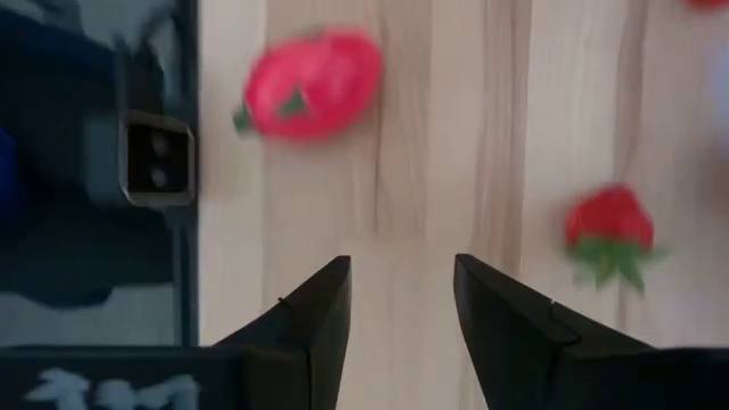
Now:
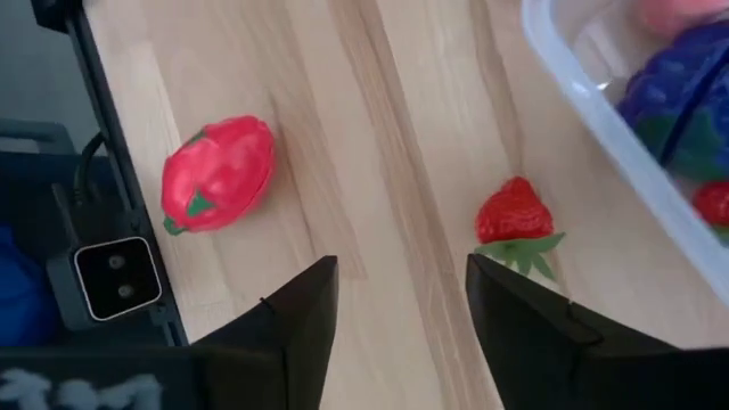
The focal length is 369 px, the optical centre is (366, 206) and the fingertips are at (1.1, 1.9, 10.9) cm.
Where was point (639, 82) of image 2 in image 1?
out of view
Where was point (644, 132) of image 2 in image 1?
out of view
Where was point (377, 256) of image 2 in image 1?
[443, 220]
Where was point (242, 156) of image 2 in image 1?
[348, 73]
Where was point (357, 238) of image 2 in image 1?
[427, 195]
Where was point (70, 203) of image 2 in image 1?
[126, 63]
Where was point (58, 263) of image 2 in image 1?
[105, 122]
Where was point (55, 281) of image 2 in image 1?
[93, 141]
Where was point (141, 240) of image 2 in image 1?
[187, 131]
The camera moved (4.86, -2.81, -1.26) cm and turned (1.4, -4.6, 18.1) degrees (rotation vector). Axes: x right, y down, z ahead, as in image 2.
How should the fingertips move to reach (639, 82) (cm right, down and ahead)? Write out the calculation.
Same point in image 1: out of view, so can't triangulate
Estimated depth ≈ 12.7 cm
Right of the camera = (x - centre x) * depth / focal length = (639 - 366) * 12.7 / 369 = 9.4 cm
Down from the camera = (y - centre y) * depth / focal length = (82 - 206) * 12.7 / 369 = -4.3 cm
Offset = (right, down, depth) - fingertips = (9.4, -4.3, 12.7) - (1.1, 1.9, 10.9) = (8.3, -6.2, 1.8) cm
Is that point where the fingertips would close? no
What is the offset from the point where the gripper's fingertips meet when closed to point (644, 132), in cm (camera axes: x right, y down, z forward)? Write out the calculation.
Same point in image 1: out of view, so can't triangulate
Estimated depth ≈ 12.4 cm
Right of the camera ≈ 9.5 cm
Down from the camera ≈ -2.5 cm
Offset = (right, down, depth) - fingertips = (9.5, -2.5, 12.4) - (1.1, 1.9, 10.9) = (8.4, -4.4, 1.5) cm
Is that point where the fingertips would close? no
